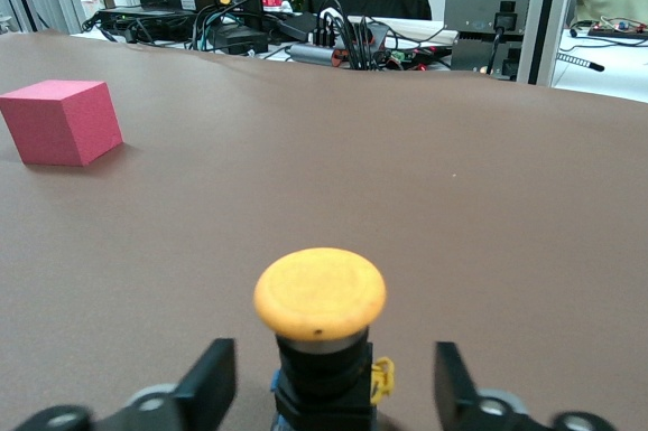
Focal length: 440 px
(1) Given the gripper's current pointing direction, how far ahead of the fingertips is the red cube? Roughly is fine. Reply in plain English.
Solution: Roughly 20 cm.
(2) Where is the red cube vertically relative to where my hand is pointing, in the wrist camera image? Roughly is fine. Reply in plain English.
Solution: Move 12 cm up.
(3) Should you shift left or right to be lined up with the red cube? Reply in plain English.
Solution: From what I can see, left.
